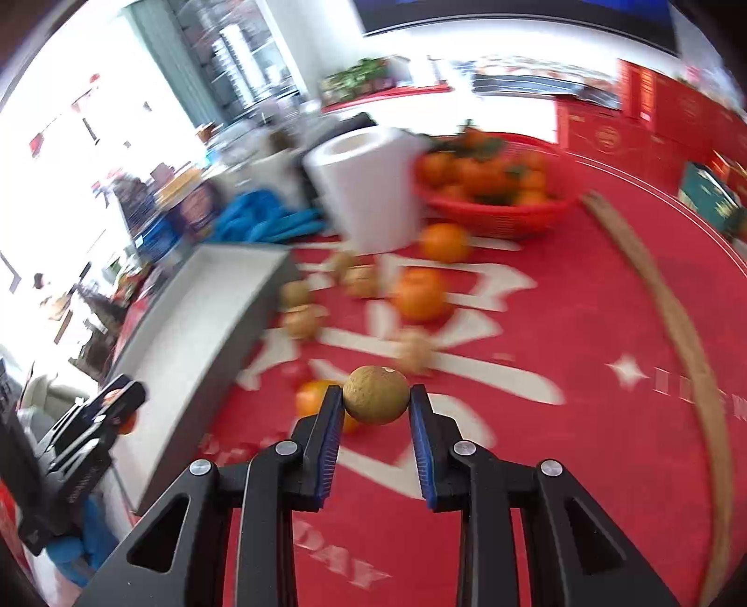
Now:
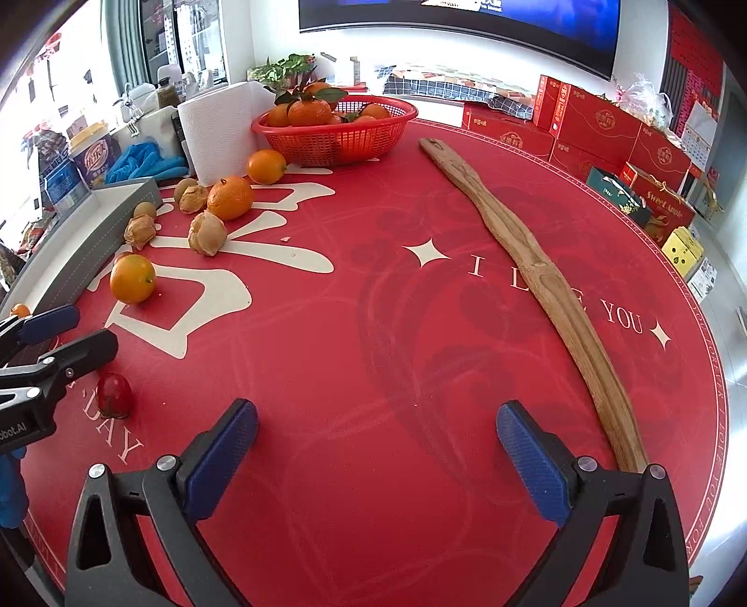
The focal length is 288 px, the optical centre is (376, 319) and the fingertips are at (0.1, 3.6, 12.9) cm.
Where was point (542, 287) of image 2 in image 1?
[705, 403]
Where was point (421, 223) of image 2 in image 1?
[614, 327]
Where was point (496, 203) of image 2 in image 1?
[668, 293]
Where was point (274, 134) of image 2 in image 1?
[453, 208]
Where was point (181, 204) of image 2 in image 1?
[347, 288]
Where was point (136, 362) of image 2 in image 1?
[361, 501]
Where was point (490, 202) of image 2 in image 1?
[665, 293]
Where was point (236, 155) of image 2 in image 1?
[398, 221]
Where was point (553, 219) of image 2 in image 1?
[704, 297]
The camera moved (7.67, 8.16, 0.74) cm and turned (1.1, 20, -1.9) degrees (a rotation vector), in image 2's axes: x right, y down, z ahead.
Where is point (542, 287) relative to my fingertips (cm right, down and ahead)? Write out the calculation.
Same point in image 1: (705, 403)
Lens distortion: too large to triangulate
Estimated depth ≈ 14.6 cm
Right of the camera ≈ 9.6 cm
Down from the camera ≈ -1.8 cm
From the fingertips = (right, down, depth) - fingertips = (9.6, -1.8, 14.6) - (0.1, 3.6, 12.9) = (9.5, -5.4, 1.7) cm
Between the fingers? no
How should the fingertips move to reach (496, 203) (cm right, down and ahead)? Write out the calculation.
Same point in image 1: (668, 293)
Lens distortion: too large to triangulate
Estimated depth ≈ 19.8 cm
Right of the camera ≈ 9.4 cm
Down from the camera ≈ -9.0 cm
From the fingertips = (right, down, depth) - fingertips = (9.4, -9.0, 19.8) - (0.1, 3.6, 12.9) = (9.3, -12.6, 6.9) cm
Between the fingers? no
